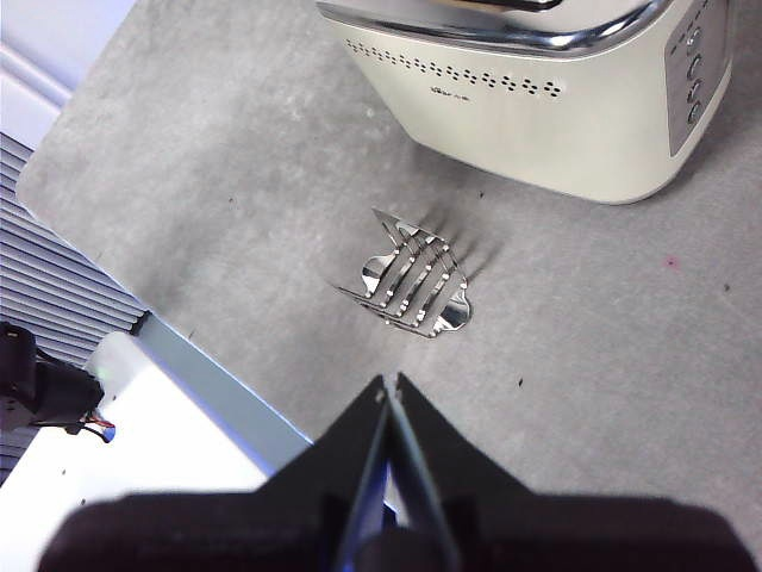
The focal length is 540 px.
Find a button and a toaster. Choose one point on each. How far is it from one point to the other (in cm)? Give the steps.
Button: pixel (697, 60), depth ≈ 30.3 cm
Toaster: pixel (580, 98), depth ≈ 29.2 cm
Gap in the image plane ≈ 7.4 cm
Depth gap = 30.3 - 29.2 = 1.1 cm
Total distance = √(gap in the image plane² + depth gap²) = √(7.4² + 1.1²) = 7.5 cm
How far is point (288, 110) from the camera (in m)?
0.625
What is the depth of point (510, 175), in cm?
43.1
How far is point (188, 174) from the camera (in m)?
0.666
